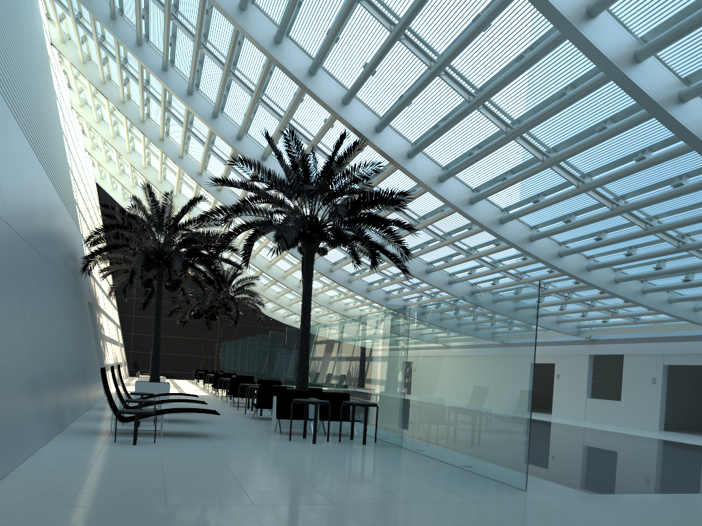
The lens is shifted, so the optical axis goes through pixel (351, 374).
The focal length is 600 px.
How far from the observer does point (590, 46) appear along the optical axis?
8409 millimetres

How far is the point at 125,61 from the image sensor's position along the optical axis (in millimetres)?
20654

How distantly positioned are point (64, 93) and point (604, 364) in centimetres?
2563

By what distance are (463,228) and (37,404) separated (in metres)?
12.4

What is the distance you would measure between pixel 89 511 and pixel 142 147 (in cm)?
2517

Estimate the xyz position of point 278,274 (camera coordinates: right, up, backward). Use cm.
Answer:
(-383, 529, -3165)

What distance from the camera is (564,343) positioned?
25.1 meters

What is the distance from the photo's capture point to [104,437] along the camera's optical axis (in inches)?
389

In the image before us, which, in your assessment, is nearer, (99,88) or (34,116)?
(34,116)

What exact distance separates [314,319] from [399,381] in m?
27.9

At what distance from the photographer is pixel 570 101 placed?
9.97 meters

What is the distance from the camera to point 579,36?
835cm

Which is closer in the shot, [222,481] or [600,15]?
[222,481]

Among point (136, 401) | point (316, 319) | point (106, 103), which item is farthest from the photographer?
point (316, 319)

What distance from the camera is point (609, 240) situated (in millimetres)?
13835

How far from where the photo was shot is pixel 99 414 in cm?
1387

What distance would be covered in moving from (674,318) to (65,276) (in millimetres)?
17714

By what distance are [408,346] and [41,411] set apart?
622 centimetres

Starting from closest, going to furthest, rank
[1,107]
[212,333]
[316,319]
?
[1,107] < [316,319] < [212,333]

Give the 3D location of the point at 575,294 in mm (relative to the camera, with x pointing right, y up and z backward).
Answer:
(7355, 2600, -19581)

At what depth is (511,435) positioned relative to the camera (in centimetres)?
782

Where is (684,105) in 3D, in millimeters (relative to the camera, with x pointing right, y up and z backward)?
(4958, 3992, -8885)
